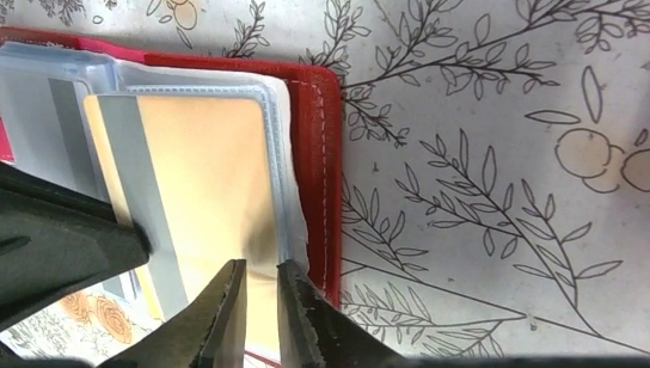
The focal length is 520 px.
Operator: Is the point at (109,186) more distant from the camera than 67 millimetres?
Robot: yes
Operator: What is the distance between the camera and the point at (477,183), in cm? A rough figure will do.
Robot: Roughly 11 centimetres from the viewpoint.
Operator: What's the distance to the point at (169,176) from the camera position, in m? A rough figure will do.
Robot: Depth: 0.15 metres.
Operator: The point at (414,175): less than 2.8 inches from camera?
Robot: no
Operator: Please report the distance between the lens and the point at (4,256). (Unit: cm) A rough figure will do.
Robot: The camera is 14 centimetres from the point at (4,256).
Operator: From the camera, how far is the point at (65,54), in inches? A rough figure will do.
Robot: 6 inches or so.
